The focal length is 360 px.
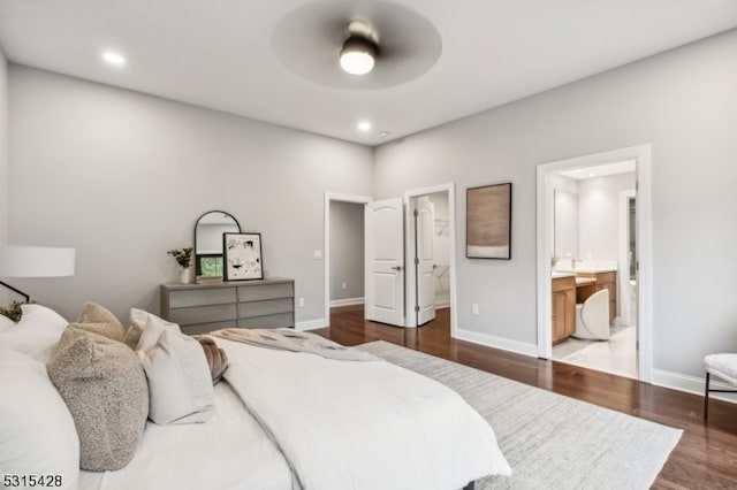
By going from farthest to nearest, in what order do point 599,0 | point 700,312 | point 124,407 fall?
point 700,312
point 599,0
point 124,407

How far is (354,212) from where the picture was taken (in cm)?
784

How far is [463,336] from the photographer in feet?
15.4

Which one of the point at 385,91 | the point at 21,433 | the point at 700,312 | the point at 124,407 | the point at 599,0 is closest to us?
the point at 21,433

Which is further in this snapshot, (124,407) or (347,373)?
(347,373)

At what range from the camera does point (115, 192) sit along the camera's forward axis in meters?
3.79

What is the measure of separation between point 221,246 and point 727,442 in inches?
189

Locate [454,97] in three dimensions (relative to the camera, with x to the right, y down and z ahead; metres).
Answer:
(0.97, -1.67, 4.03)

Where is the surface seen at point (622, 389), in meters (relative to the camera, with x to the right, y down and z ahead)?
(2.17, 1.24, 3.04)

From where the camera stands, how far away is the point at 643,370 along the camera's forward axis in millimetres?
3199

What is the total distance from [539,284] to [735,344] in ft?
5.05

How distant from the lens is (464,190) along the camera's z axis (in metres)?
4.69

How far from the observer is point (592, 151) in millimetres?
3521

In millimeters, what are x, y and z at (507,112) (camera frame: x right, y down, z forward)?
(1645, -1577, 4219)

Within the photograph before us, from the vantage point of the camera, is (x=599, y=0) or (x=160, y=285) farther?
(x=160, y=285)

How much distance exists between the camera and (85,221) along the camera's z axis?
363cm

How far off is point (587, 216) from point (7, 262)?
7.07 meters

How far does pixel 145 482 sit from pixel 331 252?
21.3 feet

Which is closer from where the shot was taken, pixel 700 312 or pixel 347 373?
pixel 347 373

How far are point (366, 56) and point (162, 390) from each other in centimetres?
244

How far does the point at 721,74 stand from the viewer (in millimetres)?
2836

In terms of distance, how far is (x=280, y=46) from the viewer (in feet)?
9.50

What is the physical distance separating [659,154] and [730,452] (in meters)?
2.30
